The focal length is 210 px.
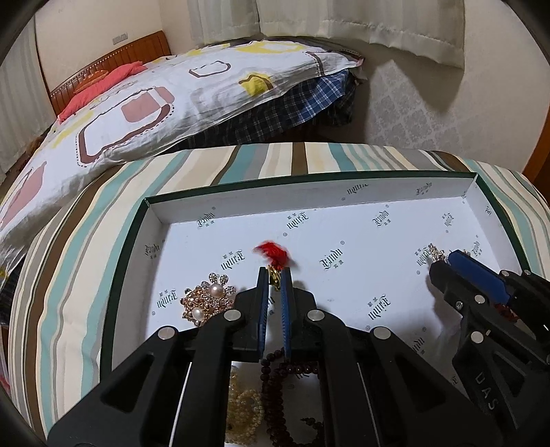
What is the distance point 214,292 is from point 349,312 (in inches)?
3.40

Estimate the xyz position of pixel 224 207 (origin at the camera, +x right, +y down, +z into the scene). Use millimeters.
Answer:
(-41, -12, 169)

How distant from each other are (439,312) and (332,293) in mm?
86

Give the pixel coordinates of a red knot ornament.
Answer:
(273, 253)

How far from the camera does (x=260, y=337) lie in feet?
0.219

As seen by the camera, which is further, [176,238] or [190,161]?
[190,161]

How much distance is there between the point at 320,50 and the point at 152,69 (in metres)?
0.966

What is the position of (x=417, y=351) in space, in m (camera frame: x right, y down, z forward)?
(0.094, 0.085, 0.096)

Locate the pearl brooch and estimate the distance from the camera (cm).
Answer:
(206,303), 12.0 cm

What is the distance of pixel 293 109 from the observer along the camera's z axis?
22.20 inches

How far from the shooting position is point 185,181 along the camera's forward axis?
0.764ft

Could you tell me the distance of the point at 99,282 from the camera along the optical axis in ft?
0.476

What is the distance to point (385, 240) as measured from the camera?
15.0 centimetres

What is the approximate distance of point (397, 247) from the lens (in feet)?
0.476

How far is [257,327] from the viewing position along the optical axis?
71 mm

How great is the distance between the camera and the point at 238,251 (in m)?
0.157

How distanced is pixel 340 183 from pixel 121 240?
0.699ft

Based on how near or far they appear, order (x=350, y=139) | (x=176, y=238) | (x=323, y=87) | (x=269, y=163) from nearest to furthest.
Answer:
(x=176, y=238), (x=269, y=163), (x=323, y=87), (x=350, y=139)

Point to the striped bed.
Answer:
[86,268]

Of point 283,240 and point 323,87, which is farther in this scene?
point 323,87
